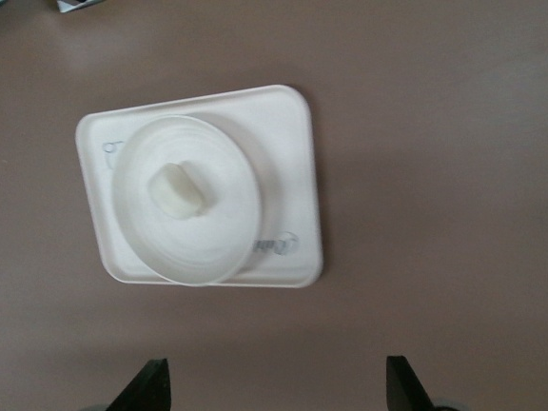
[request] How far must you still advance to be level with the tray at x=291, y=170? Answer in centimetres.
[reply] ~24.3 cm.
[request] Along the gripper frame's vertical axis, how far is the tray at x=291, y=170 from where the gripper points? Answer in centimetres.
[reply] Up by 9.5 cm.
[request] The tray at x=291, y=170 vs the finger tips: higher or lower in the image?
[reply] Higher.
